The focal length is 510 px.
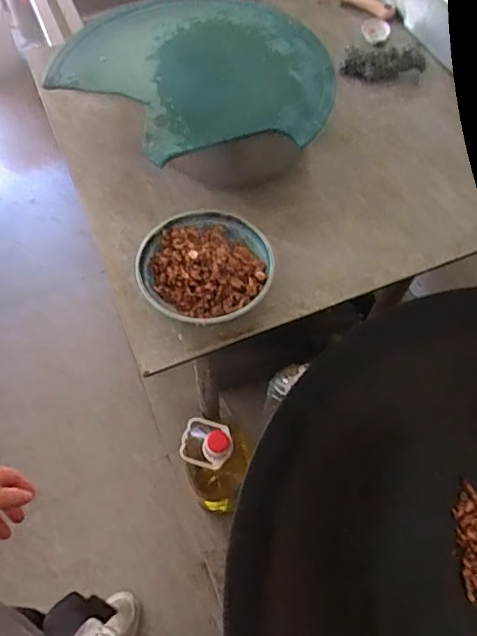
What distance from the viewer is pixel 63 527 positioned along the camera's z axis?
3.859 feet

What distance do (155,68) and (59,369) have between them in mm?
1020

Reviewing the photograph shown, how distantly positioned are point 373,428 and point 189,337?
22.7 cm

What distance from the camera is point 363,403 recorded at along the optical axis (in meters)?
0.560

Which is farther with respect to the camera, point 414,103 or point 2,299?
point 2,299

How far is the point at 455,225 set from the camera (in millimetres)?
650

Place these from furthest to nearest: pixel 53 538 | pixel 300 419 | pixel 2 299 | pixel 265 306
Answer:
pixel 2 299
pixel 53 538
pixel 265 306
pixel 300 419

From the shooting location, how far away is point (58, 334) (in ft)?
4.827

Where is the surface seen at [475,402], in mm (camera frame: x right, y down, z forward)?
(273, 97, 588)

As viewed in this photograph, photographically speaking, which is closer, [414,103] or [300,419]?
[300,419]

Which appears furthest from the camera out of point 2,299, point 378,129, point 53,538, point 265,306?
point 2,299

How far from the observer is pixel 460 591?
0.553 metres

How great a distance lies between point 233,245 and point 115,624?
0.897m

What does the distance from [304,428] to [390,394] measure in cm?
11.8

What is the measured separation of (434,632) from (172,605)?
77.5 centimetres

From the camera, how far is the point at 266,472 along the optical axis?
0.494 meters

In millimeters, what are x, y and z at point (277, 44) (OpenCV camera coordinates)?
(46, -329, 614)

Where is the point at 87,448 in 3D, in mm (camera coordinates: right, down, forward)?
(-381, 330, 1292)

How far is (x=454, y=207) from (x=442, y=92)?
0.222 meters

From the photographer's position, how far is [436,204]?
0.668 meters

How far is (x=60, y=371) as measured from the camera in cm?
142.8

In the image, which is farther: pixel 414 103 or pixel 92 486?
pixel 92 486

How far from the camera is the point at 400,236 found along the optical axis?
25.14 inches
